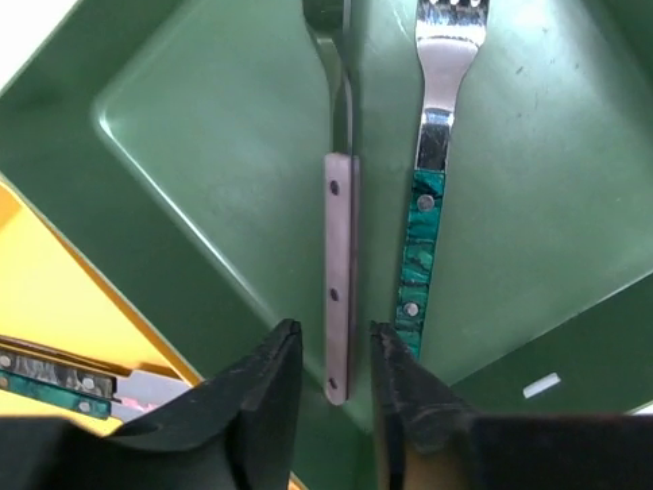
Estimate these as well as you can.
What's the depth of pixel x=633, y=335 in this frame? About 18.6 cm from the camera.
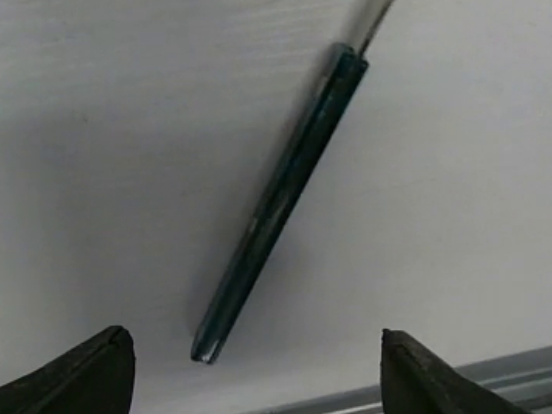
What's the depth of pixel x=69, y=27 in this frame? About 15.4 cm from the camera.
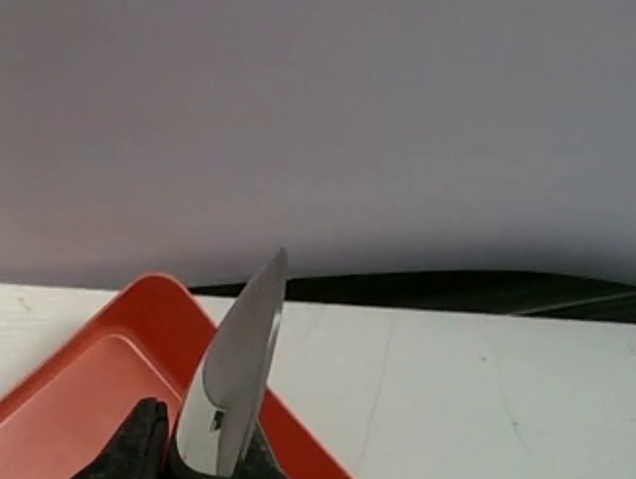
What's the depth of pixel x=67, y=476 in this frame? About 29.8 cm from the camera.
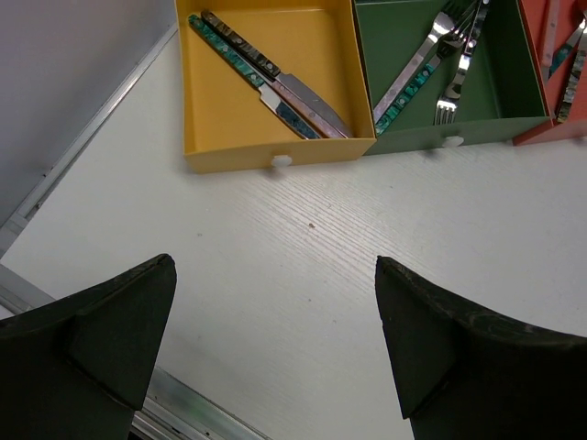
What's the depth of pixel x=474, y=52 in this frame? About 43.5 cm from the camera.
